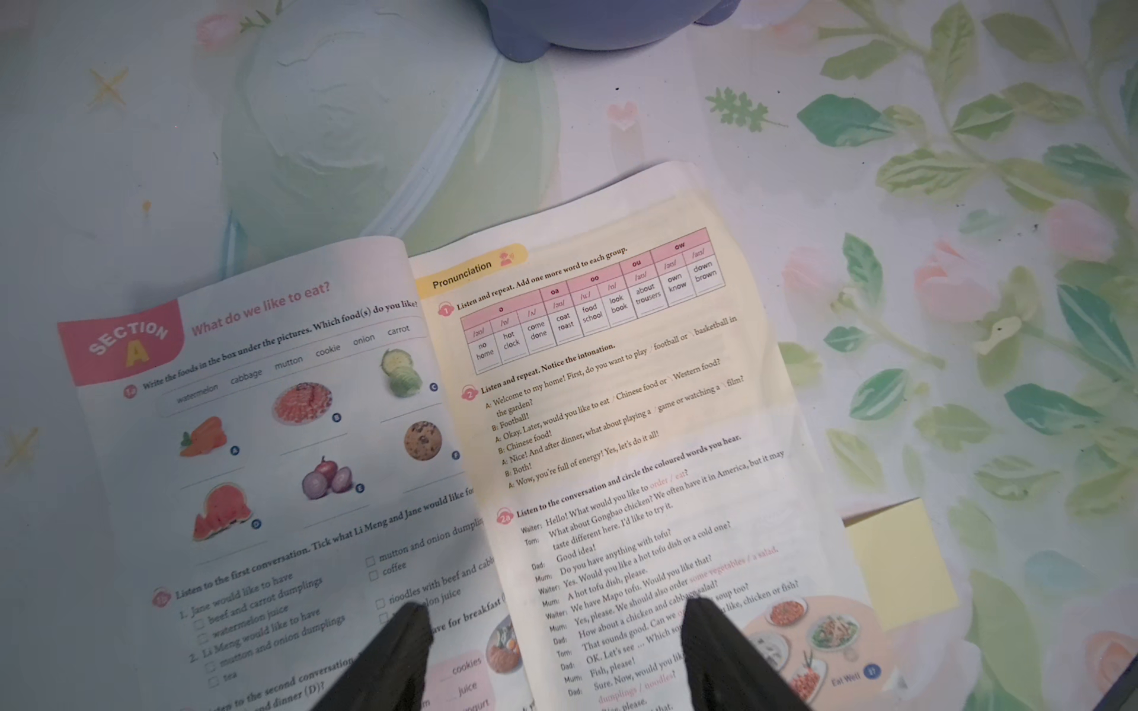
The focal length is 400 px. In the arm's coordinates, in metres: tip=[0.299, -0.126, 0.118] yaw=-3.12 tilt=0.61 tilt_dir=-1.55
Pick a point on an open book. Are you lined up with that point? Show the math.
Open book: at (616, 399)
Going straight down, the gripper lands at: (560, 514)
Gap right in the picture ≈ 0.028 m
Gap up in the picture ≈ 0.052 m
Picture right, in the arm's axes = (cos(yaw), sin(yaw)) = (cos(-3.12), sin(-3.12)) = (-1.000, -0.022)
Picture up, in the arm's axes = (-sin(yaw), cos(yaw)) = (0.022, -1.000)
Move = gap right × picture right + gap up × picture up = 0.028 × (-1.000, -0.022) + 0.052 × (0.022, -1.000) = (-0.027, -0.053) m
Goal = tip + move = (0.299, -0.126) + (-0.027, -0.053) = (0.272, -0.179) m
Length of the move = √((-0.027)² + (-0.053)²) = 0.059 m
Lined up (within 0.02 m)? 0.059 ≥ 0.02, so no
